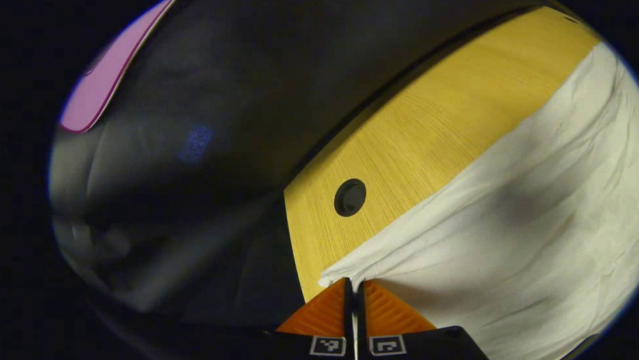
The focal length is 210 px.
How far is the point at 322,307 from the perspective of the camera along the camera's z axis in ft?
0.30

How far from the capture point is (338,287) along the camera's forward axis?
111 mm

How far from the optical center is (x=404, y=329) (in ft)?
0.21

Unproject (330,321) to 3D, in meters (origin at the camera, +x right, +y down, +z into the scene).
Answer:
(0.002, 0.078, 0.079)

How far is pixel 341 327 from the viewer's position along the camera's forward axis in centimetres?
7.5

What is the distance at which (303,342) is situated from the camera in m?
0.06

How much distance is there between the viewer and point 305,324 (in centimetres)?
7.8

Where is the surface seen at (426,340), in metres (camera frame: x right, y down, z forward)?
(0.039, 0.072, 0.050)

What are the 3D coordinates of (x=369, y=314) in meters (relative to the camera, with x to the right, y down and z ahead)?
(0.022, 0.076, 0.082)

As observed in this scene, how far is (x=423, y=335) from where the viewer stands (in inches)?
2.12

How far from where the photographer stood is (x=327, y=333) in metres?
0.07

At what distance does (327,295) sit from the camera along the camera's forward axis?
10.4 cm
